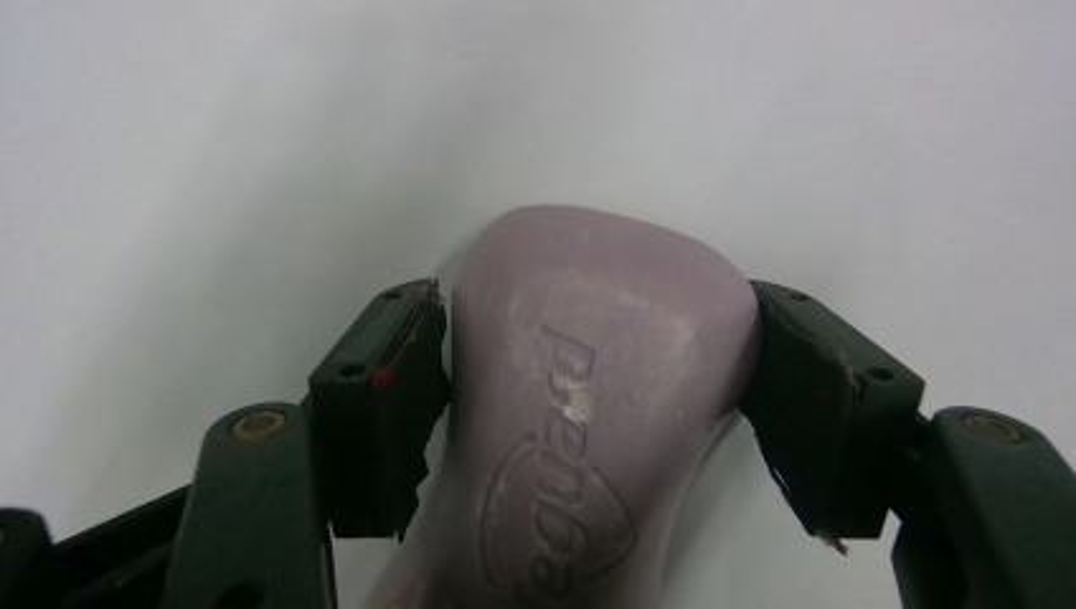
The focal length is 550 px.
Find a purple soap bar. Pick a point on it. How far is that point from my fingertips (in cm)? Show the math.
Where the fingertips would meet: pixel (585, 341), depth ≈ 11.4 cm
Purple soap bar: pixel (607, 310), depth ≈ 8.2 cm
Forward = object depth − fingertip depth = 8.2 − 11.4 = -3.2 cm
Right of the fingertips ≈ 0.1 cm
Down from the fingertips ≈ -0.7 cm
Total distance = √(forward² + right² + down²) = √((-3.2)² + 0.1² + (-0.7)²) = 3.3 cm
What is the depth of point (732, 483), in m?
0.109
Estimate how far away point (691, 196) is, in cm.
11.0
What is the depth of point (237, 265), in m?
0.117
